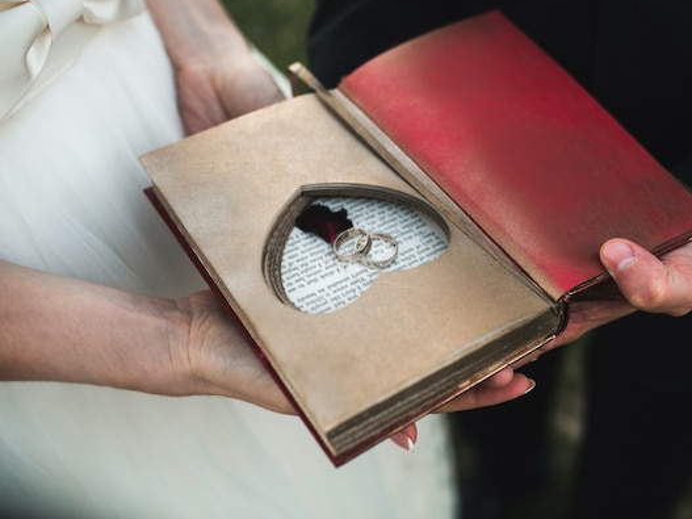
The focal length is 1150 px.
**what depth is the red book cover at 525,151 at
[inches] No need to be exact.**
25 inches.

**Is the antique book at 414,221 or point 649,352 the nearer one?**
The antique book at 414,221.

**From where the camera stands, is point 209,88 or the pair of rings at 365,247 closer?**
The pair of rings at 365,247.

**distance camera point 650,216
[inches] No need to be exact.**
24 inches.

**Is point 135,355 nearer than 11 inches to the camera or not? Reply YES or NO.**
NO.

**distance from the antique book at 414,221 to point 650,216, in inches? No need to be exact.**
5 inches.

